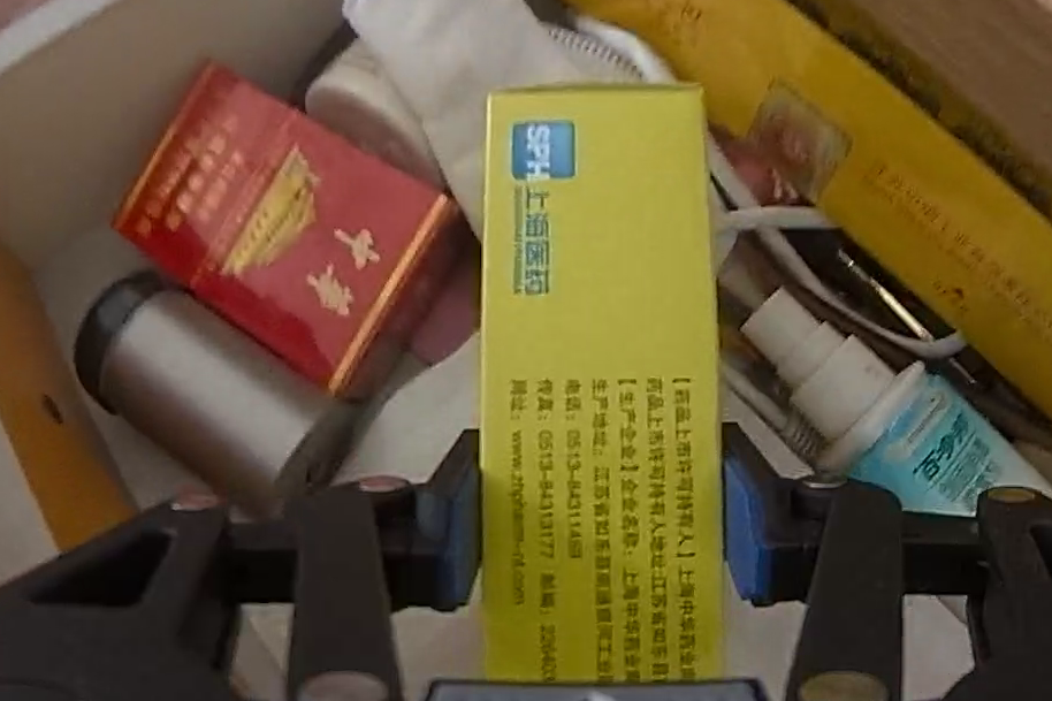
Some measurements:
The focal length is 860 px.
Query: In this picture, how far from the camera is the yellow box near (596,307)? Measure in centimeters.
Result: Roughly 13.2 cm from the viewpoint.
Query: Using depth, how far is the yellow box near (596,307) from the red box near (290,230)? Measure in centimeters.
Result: Just about 10.4 cm.
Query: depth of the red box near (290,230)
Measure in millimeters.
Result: That's 202 mm.
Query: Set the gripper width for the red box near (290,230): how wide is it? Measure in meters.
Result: About 0.053 m.
